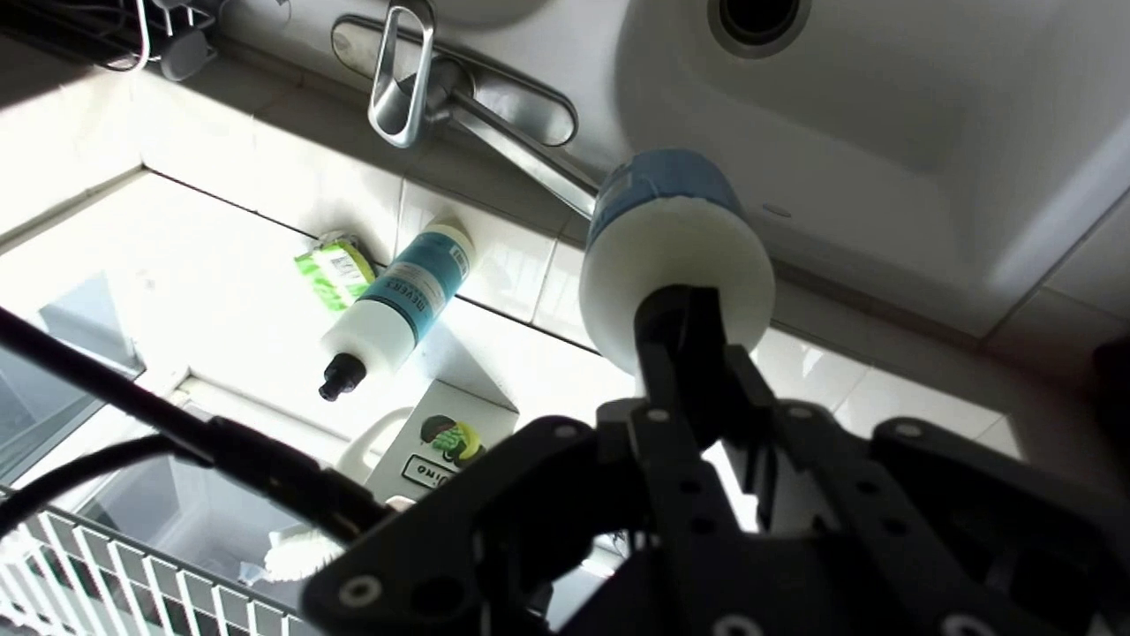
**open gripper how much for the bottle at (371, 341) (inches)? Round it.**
2 inches

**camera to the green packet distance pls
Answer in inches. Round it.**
26 inches

